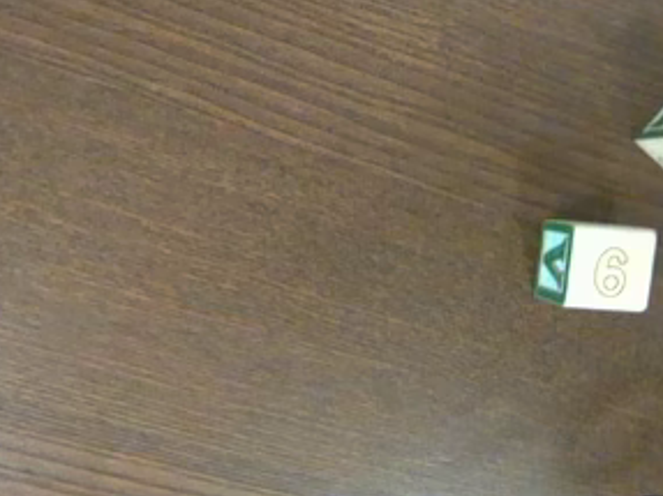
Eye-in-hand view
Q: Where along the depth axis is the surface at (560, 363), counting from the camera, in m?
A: Approximately 0.312m.
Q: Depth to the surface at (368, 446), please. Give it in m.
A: It's about 0.305m away.
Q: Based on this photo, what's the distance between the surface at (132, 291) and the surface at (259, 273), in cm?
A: Best guess: 5.0cm.
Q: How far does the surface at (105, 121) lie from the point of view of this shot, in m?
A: Roughly 0.283m from the viewpoint.
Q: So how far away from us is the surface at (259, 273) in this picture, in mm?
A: Somewhere near 295mm.
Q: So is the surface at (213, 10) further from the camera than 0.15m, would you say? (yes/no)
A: yes
